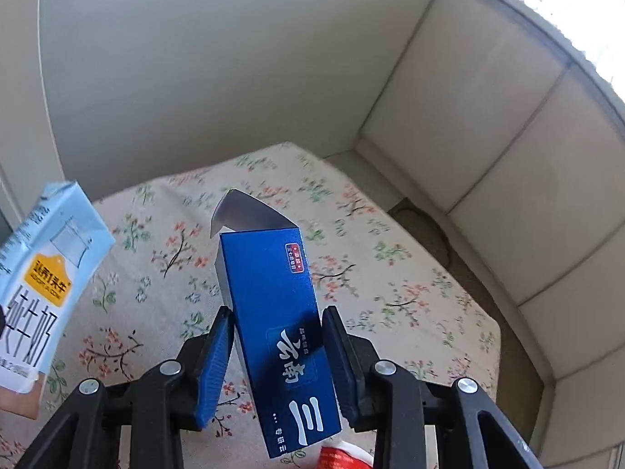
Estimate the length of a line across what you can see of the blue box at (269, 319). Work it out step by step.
Actual size ≈ 3.4 cm
Endpoints: (236, 327), (317, 309)
Size in pixels = √((317 − 236)² + (327 − 309)²) = 83 px
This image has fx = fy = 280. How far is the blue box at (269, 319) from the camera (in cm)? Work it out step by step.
Depth = focal length × actual size / size in pixels = 280 × 3.4 / 83 = 11.5 cm
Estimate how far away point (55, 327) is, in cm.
10.2
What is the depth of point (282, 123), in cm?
59.0
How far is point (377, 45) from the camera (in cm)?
53.5
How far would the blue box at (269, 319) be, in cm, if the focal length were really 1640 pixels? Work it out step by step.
Depth = focal length × actual size / size in pixels = 1640 × 3.4 / 83 = 67.2 cm
